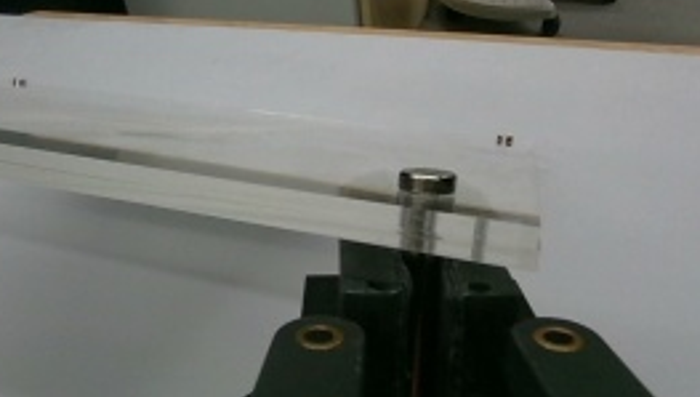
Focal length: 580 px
* **distance from camera to the surface at 62,59:** 47.4 centimeters.
* **lens-to-surface at 594,225 distance:** 25.5 centimeters.
* **viewer distance to the surface at 552,3:** 169.1 centimeters.
* **distance camera to the surface at 650,358:** 19.9 centimeters.
